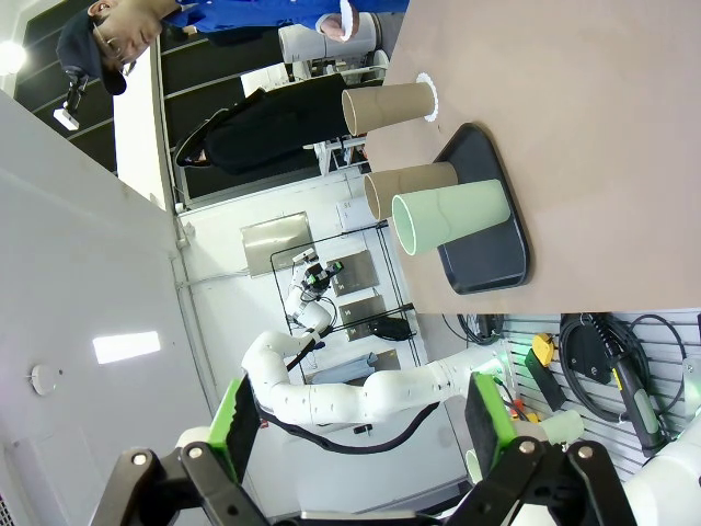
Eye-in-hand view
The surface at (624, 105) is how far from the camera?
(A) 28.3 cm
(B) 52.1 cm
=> (A) 28.3 cm
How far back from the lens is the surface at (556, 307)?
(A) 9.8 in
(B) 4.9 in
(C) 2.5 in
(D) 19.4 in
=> (D) 19.4 in
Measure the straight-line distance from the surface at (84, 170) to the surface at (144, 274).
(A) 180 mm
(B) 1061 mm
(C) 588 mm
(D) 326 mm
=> (B) 1061 mm
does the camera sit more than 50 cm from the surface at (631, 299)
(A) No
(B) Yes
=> (A) No
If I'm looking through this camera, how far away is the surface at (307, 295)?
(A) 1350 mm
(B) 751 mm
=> (A) 1350 mm
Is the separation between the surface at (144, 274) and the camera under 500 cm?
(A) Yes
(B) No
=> (A) Yes
